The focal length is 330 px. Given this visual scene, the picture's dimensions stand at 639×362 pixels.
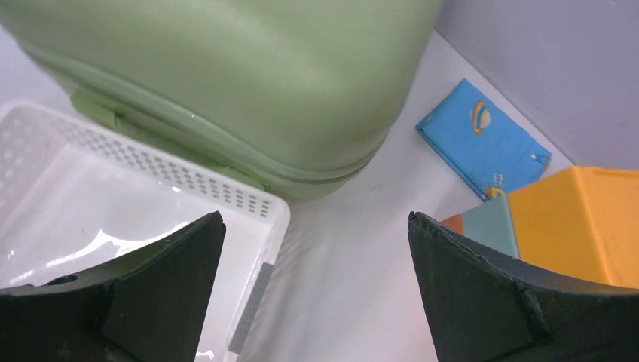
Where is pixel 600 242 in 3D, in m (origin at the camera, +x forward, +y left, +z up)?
(0.221, -0.193, -0.041)

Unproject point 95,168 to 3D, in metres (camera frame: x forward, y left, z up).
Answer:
(0.385, 0.265, 0.016)

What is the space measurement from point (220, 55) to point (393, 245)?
312mm

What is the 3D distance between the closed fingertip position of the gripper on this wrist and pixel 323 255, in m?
0.264

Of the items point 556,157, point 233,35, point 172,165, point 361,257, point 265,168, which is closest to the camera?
point 233,35

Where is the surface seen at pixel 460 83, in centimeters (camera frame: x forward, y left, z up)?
(53.0, -23.3, 16.2)

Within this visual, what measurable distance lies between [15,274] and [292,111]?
1.124ft

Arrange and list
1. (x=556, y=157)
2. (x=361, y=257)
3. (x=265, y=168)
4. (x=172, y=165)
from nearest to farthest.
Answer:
(x=265, y=168)
(x=172, y=165)
(x=361, y=257)
(x=556, y=157)

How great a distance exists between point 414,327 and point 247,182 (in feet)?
0.873

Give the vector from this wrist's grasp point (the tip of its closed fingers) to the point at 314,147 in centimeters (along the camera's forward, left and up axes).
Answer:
(10.7, 0.1, 4.4)

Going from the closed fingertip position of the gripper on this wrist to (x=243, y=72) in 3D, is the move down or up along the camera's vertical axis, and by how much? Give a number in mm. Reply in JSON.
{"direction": "up", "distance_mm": 93}

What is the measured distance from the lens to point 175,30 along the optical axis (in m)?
0.219

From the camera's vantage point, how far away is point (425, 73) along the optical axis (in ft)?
1.763

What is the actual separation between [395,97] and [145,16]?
7.36 inches

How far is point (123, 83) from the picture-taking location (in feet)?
0.898

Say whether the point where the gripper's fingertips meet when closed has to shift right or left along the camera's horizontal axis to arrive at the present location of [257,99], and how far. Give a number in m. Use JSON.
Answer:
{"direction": "left", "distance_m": 0.042}

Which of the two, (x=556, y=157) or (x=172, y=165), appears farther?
(x=556, y=157)

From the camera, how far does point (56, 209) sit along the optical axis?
14.25 inches

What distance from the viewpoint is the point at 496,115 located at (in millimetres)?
514

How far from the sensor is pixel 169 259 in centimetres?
9.5

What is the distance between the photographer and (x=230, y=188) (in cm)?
34.3

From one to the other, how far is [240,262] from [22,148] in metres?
0.258

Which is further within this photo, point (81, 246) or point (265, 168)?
point (81, 246)

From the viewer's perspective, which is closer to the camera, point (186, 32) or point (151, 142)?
point (186, 32)

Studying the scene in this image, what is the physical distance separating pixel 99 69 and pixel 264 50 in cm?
15.5

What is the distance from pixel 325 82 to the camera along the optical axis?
0.734 feet

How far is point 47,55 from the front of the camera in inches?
10.92
